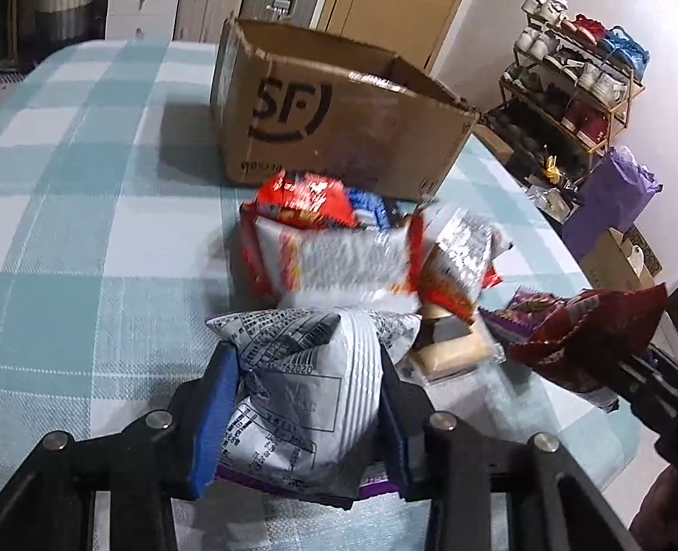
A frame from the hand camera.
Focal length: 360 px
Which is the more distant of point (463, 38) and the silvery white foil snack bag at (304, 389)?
That would be point (463, 38).
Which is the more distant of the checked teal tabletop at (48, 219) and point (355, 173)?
That would be point (355, 173).
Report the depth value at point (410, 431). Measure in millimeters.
81 mm, roughly.
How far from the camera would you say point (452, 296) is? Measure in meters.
Approximately 0.205 m.
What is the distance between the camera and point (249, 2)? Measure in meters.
I'd say 1.286 m.
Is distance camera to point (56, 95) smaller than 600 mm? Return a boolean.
true
